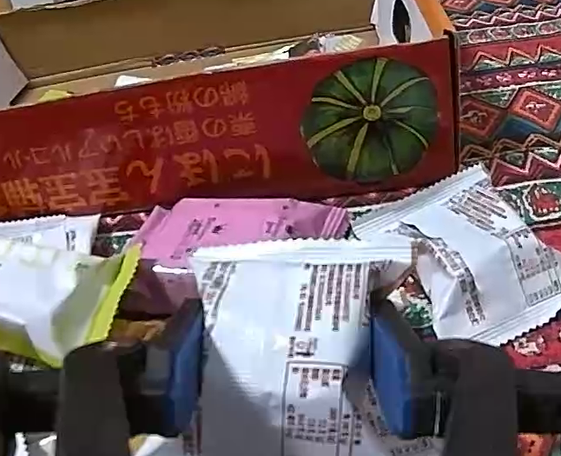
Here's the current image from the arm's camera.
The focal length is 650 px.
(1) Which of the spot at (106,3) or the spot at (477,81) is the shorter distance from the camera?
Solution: the spot at (477,81)
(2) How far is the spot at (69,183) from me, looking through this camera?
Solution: 294 mm
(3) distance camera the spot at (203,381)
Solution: 126 mm
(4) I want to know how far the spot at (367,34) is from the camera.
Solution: 464 mm
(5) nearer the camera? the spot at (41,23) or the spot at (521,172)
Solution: the spot at (521,172)
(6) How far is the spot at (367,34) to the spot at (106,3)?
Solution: 202 mm
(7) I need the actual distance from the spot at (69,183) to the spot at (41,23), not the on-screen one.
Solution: 247 mm
